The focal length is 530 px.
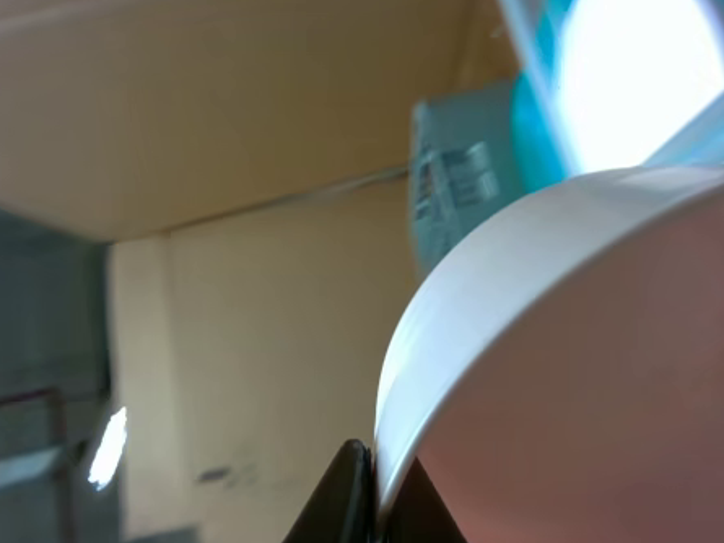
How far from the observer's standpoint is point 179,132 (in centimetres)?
78.4

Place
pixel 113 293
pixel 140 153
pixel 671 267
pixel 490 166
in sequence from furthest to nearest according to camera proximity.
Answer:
pixel 113 293 → pixel 140 153 → pixel 490 166 → pixel 671 267

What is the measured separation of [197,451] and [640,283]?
114.5cm

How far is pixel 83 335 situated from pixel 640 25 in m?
3.08

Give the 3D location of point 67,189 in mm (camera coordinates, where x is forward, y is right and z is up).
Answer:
(885, -488, 136)

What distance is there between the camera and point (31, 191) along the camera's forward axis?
0.86 m

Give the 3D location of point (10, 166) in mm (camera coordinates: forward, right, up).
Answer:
(765, -503, 150)

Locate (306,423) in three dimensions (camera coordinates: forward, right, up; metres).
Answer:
(1.121, -0.116, -0.323)

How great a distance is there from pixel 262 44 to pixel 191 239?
2.227ft

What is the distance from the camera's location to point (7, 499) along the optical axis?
8.189 feet

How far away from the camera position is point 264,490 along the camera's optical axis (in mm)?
1099

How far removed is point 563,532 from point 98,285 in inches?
124.45

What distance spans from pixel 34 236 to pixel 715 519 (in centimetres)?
331.0

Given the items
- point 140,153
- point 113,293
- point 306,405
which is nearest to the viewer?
point 140,153

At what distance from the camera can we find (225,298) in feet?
3.90

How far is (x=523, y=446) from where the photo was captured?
0.459 feet

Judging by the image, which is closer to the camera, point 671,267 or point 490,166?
point 671,267

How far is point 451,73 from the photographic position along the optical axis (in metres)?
0.80

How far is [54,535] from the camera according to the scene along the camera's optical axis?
8.380 feet

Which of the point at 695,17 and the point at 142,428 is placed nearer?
the point at 695,17

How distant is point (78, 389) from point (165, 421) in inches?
77.45

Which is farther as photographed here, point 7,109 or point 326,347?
point 326,347

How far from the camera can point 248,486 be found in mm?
1102
